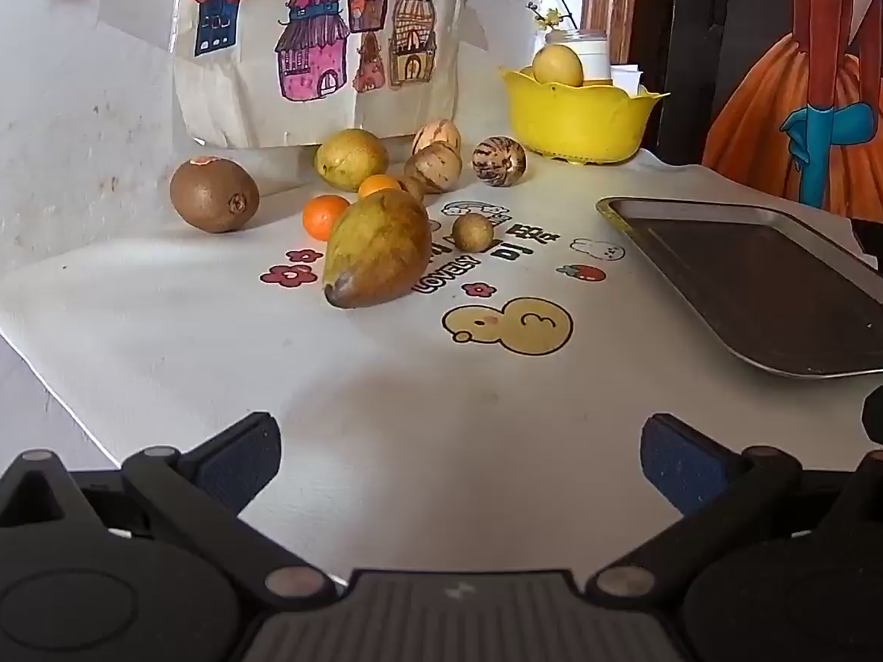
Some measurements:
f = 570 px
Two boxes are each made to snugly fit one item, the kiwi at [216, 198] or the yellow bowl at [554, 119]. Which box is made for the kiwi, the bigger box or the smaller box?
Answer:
the smaller box
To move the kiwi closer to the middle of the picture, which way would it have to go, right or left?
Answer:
right
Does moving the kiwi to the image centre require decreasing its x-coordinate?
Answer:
no
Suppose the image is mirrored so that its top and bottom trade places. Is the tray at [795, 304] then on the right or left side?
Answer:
right
